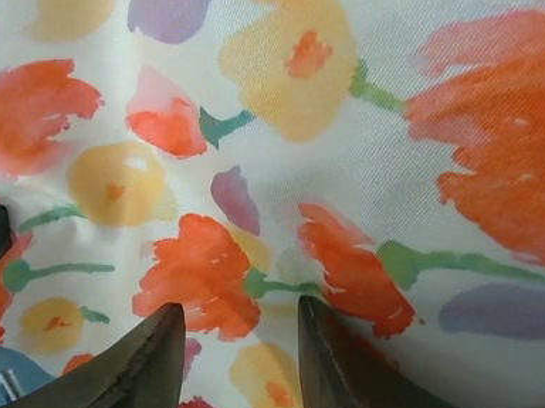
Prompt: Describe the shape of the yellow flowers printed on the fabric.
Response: The yellow flowers are roundish blobs with soft, uneven edges.

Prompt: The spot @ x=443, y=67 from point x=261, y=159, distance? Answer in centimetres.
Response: 4.5

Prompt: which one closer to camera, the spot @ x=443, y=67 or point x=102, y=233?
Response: spot @ x=443, y=67

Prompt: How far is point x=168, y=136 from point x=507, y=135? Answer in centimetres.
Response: 8.2

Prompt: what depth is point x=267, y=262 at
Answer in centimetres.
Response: 14.4

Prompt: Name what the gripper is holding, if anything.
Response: Nothing visible between its fingers

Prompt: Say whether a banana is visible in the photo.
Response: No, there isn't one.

